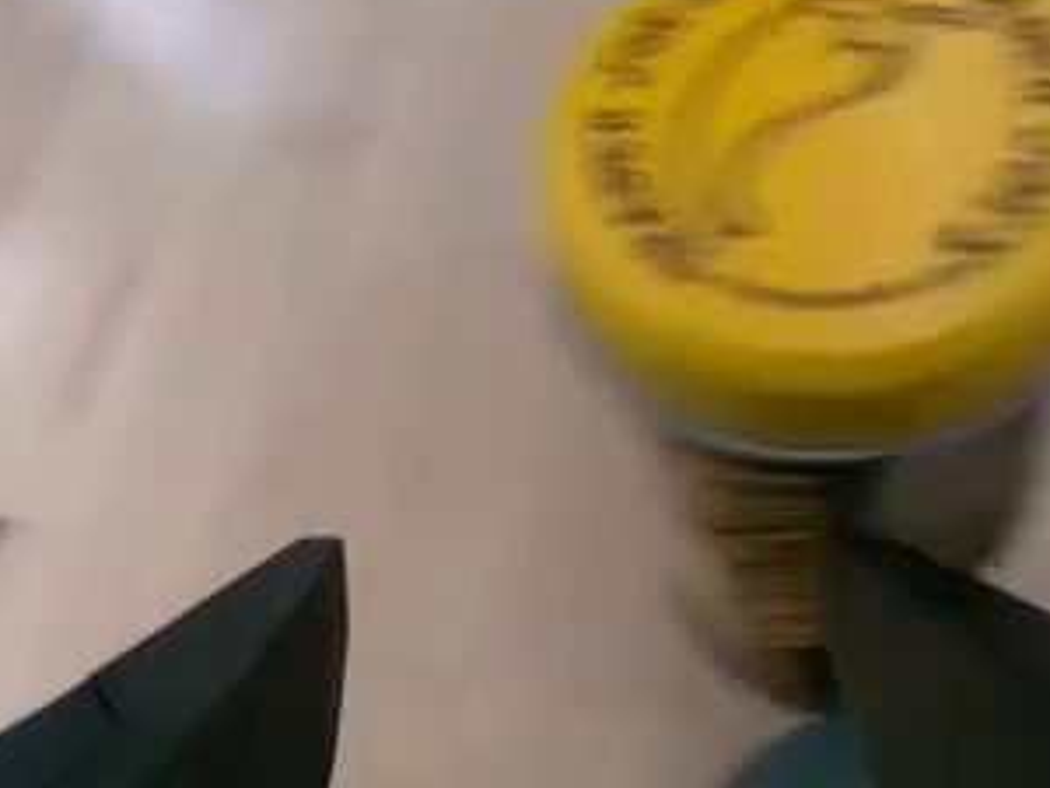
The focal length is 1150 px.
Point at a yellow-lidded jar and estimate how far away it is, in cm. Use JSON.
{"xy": [841, 138], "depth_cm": 8.5}
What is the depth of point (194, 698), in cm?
7.2
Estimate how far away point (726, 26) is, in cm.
9.1
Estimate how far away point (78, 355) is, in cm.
24.2
